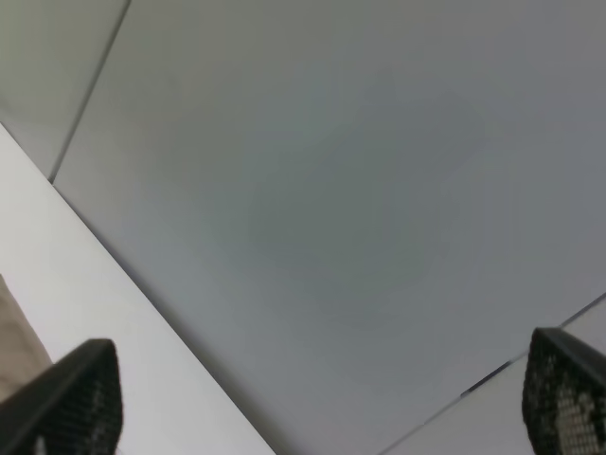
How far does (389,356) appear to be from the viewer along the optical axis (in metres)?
0.428

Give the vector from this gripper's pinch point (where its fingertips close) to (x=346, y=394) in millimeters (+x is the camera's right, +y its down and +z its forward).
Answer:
(32, 102, 345)

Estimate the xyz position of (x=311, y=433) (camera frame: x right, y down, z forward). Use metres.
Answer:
(0.008, 0.178, 0.504)

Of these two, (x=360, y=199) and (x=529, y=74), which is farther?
(x=360, y=199)

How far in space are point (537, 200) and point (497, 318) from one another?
83 millimetres

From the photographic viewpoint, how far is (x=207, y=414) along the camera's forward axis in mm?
494

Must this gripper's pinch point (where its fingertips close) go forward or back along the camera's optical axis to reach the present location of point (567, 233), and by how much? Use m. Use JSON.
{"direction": "forward", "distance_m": 0.211}

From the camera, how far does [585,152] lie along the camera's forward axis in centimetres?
31.4

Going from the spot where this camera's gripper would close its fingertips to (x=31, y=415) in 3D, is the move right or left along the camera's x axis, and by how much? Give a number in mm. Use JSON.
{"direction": "left", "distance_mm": 45}

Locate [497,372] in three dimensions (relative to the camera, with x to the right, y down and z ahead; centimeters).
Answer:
(13.0, 9.3, 38.2)

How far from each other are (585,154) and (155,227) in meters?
0.368

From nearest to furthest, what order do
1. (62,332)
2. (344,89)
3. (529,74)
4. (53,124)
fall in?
(529,74)
(344,89)
(62,332)
(53,124)

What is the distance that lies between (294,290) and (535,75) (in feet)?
0.783

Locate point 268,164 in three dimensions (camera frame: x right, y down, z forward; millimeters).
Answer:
(-25, -51, 437)

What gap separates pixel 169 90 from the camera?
47.4 cm

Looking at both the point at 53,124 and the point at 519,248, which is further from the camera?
the point at 53,124

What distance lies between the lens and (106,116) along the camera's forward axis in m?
0.527

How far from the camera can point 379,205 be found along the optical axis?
0.393m

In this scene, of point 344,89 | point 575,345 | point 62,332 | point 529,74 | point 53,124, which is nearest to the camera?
point 575,345

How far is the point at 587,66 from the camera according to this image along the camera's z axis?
0.992 ft

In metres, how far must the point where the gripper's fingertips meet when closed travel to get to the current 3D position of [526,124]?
0.257

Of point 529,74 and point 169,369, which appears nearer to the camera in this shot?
point 529,74

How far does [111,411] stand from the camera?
114 mm

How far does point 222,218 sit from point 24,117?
27.6cm

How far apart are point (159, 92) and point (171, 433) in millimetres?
280

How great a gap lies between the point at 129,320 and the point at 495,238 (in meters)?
0.324

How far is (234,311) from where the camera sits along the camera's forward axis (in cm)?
51.0
